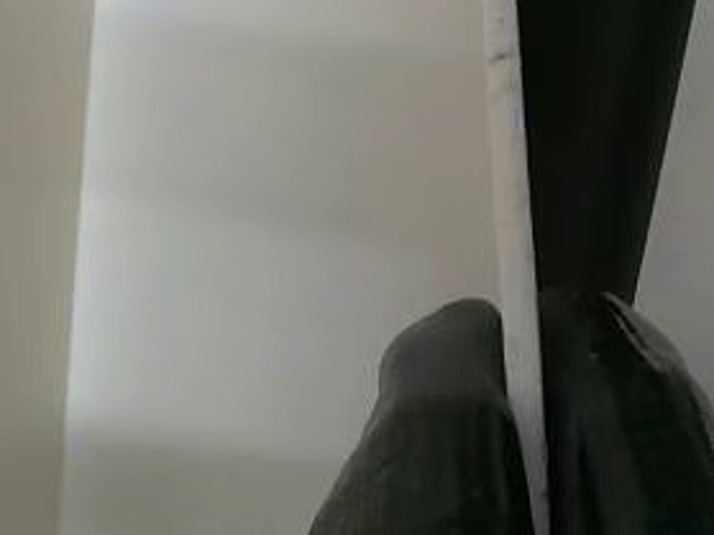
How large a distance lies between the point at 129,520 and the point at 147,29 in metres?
0.072

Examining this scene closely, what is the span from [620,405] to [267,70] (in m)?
0.095

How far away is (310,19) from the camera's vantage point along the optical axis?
0.506 ft

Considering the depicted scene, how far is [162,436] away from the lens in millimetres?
144

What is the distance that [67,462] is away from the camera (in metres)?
0.148

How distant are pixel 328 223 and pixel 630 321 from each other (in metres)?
0.068

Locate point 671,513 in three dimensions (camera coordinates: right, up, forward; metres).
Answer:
(0.019, -0.015, 0.064)

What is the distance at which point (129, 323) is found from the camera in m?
0.150

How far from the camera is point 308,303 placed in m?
0.143

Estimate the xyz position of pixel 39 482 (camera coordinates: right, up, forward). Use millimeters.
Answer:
(-42, -29, 149)

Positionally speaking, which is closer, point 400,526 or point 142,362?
point 400,526

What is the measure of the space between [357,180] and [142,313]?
0.035 m

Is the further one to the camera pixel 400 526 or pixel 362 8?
pixel 362 8

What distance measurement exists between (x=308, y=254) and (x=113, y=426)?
0.114 feet

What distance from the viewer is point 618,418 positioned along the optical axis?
70 millimetres

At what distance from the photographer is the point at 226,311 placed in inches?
5.70

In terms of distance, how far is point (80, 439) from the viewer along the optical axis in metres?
0.148

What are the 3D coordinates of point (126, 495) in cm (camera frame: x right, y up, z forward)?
(-3.0, -3.0, 14.6)

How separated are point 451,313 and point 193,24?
8.8 cm

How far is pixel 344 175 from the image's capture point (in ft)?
0.487

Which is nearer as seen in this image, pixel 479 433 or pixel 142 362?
pixel 479 433
